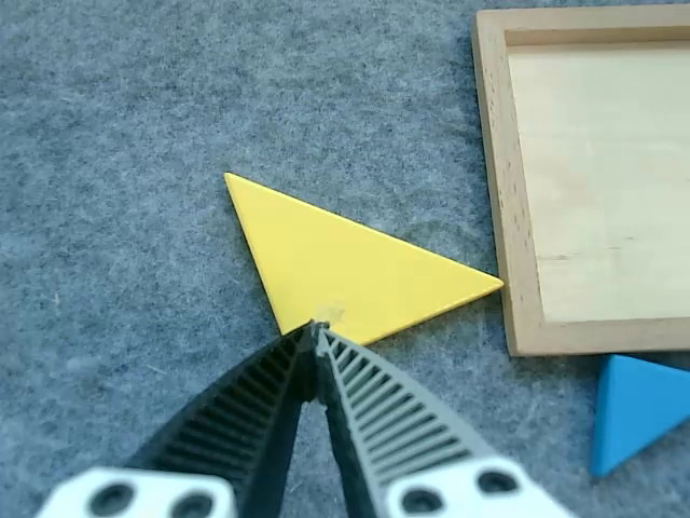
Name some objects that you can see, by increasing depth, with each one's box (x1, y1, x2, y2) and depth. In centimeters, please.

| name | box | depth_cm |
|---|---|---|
| blue triangle block | [591, 355, 690, 477] | 13.5 |
| yellow triangle block | [225, 174, 502, 344] | 14.5 |
| wooden tray | [473, 5, 690, 355] | 16.8 |

